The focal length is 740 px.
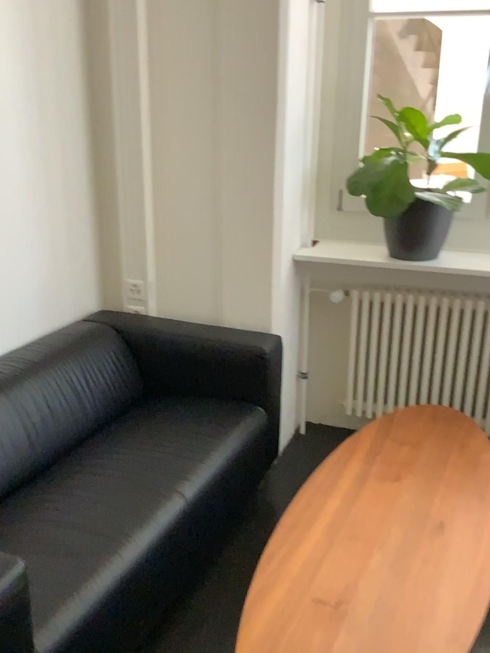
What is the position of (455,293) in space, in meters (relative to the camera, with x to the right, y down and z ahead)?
(0.87, -0.13, 3.07)

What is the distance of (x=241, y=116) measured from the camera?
2823mm

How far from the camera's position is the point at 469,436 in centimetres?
259

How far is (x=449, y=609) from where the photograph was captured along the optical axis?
1.72m

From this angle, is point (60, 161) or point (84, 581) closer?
point (84, 581)

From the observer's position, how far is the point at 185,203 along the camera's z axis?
3.03 metres

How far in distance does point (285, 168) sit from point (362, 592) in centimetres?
169

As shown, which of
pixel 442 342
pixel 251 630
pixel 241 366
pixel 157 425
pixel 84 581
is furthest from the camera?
pixel 442 342

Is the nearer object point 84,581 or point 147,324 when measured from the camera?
point 84,581

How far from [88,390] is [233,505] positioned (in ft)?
2.25

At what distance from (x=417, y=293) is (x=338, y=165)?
2.28ft

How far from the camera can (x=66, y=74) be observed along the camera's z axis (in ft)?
9.50

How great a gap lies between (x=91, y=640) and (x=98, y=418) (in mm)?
1068

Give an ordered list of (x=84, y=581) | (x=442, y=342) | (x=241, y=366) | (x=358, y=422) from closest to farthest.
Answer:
(x=84, y=581)
(x=241, y=366)
(x=442, y=342)
(x=358, y=422)

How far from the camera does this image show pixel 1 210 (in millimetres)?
2616

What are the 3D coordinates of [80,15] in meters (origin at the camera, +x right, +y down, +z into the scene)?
(-0.63, -1.19, 2.86)

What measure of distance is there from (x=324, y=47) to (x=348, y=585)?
225 centimetres

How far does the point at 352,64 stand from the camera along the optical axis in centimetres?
322

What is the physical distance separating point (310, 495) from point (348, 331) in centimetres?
129

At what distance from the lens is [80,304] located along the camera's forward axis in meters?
3.16

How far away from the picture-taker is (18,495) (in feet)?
7.20

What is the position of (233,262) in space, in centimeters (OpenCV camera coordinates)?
(-5, -26, 300)

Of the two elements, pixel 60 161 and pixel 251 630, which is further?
pixel 60 161
